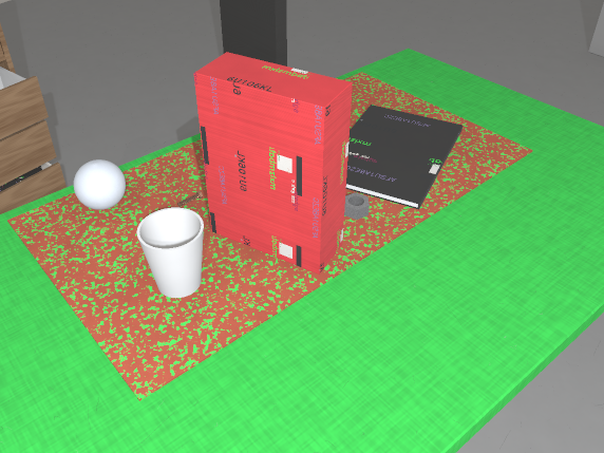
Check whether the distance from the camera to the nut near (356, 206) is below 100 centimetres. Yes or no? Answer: Yes
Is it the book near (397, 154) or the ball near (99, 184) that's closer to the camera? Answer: The ball
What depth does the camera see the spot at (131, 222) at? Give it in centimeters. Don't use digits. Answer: Seventy-eight centimetres
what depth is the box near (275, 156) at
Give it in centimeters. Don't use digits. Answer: Sixty-four centimetres
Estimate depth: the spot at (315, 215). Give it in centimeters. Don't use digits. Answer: Sixty-six centimetres
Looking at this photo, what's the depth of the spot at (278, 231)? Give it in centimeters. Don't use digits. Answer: Seventy centimetres
